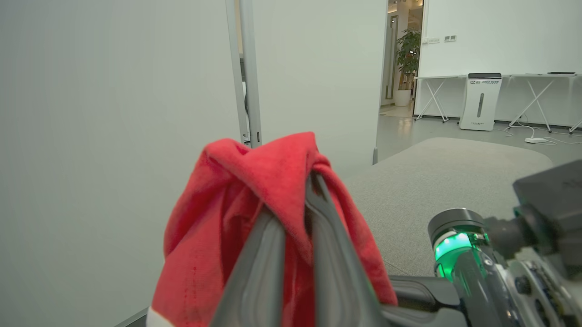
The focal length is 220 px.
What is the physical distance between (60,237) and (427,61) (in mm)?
4375

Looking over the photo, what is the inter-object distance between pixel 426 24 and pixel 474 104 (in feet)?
4.847

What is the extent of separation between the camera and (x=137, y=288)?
22.51 inches

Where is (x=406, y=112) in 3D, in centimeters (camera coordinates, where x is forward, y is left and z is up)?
(435.4, -225.9, 88.5)

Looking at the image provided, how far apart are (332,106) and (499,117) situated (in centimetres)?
333.9

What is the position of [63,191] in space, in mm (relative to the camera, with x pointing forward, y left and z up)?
(435, 469, -71)

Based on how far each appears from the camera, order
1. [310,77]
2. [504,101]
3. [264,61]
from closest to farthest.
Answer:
[264,61], [310,77], [504,101]

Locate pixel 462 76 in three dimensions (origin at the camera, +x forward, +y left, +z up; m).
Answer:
(3.110, -2.438, 1.154)

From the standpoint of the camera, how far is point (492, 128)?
9.614 ft

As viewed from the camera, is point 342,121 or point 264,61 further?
point 342,121

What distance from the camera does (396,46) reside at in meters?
4.392

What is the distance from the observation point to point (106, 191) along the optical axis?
490mm

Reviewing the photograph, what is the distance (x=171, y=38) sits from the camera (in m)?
0.527

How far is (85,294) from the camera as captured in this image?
48.7 cm

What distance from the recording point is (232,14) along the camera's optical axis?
621 millimetres

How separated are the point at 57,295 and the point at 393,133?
328.8cm

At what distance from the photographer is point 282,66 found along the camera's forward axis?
78.6 cm

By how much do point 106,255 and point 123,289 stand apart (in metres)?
0.115

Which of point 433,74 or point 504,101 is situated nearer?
point 504,101

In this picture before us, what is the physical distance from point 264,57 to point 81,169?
22.53 inches

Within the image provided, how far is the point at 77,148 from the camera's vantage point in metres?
0.440

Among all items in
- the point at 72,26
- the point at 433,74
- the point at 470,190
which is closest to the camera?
the point at 72,26

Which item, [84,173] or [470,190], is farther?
[470,190]
